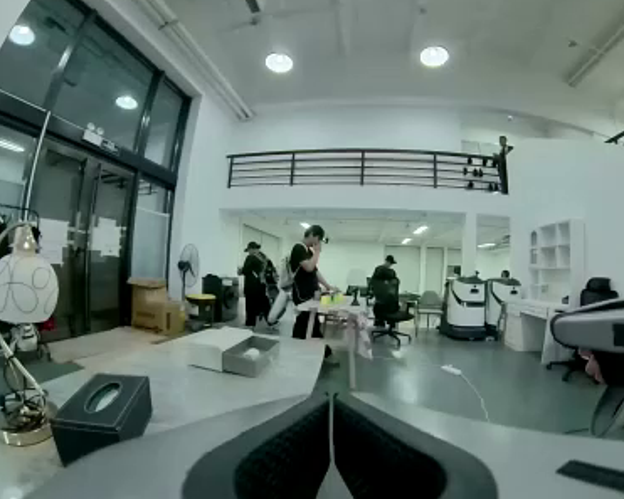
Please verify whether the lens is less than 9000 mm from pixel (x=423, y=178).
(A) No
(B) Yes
B
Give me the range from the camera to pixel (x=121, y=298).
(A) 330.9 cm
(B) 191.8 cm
A
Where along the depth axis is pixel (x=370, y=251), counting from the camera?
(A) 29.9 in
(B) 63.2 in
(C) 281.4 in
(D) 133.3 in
C
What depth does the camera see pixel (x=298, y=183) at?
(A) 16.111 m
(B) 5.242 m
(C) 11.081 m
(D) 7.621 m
B
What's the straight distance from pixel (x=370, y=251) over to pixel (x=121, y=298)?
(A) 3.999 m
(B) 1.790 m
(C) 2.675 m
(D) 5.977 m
D
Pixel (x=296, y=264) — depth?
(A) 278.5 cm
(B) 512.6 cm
A
